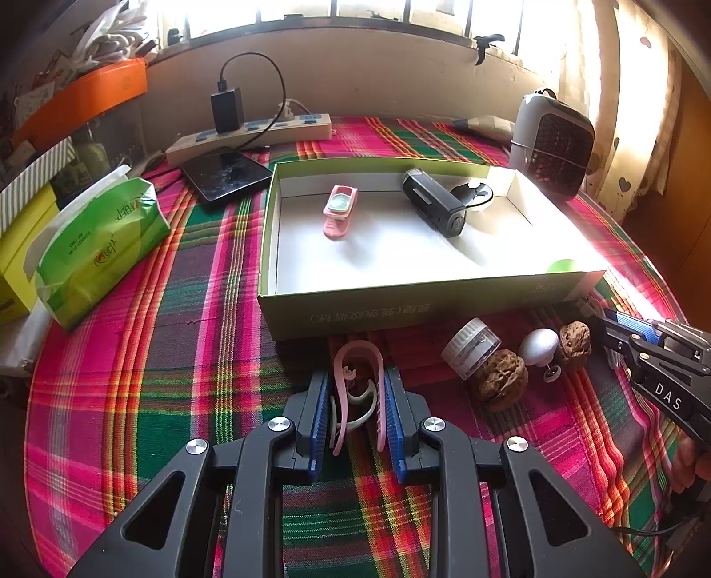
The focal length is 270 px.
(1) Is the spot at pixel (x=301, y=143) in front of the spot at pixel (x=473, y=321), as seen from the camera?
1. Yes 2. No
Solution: 2
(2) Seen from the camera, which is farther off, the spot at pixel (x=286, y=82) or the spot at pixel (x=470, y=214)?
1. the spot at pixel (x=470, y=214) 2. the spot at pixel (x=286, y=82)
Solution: 2
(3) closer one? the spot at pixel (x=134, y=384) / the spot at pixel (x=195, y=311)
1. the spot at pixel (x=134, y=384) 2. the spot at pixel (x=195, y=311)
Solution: 1
